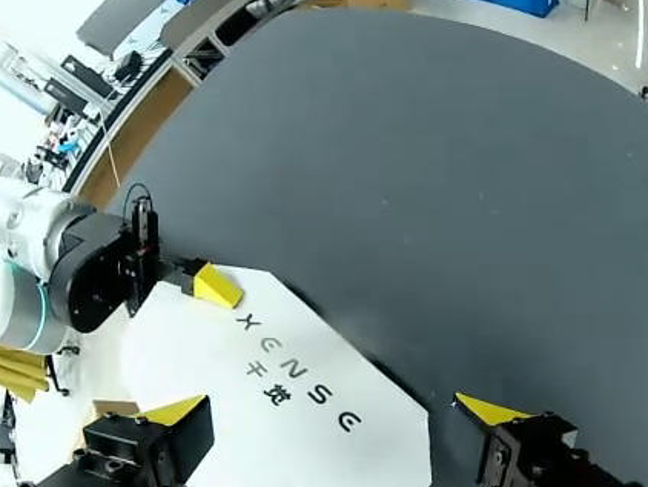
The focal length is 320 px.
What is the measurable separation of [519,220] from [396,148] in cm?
15.8

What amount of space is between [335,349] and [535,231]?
0.213m

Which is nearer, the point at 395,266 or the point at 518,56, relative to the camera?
the point at 395,266

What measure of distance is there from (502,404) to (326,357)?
154 mm

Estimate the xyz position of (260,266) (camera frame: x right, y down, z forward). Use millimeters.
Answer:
(-72, 25, 363)

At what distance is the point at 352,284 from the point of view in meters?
0.309

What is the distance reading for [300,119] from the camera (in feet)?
1.443

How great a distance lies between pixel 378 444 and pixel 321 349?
8.4 cm

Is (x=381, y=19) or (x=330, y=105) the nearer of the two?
(x=330, y=105)

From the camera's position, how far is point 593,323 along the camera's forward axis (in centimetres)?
20.3

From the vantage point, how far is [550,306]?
22.7cm

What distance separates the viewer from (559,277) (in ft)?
0.762

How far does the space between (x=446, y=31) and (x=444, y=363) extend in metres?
0.489

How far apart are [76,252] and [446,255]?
0.321 meters

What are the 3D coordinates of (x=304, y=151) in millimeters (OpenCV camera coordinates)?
(-25, -120, 408)

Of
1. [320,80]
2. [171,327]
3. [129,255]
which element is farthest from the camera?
[320,80]

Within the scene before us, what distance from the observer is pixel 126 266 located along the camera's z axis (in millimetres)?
238

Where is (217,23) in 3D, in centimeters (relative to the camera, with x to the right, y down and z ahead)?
(-62.2, -131.5, 150.9)

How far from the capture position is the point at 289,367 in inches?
8.03

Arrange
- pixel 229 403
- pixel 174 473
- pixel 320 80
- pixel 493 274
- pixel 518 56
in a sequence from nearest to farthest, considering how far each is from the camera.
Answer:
pixel 174 473, pixel 229 403, pixel 493 274, pixel 518 56, pixel 320 80

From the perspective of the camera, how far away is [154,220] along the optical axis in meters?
0.250

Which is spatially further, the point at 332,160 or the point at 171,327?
the point at 332,160

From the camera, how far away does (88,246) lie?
212 millimetres
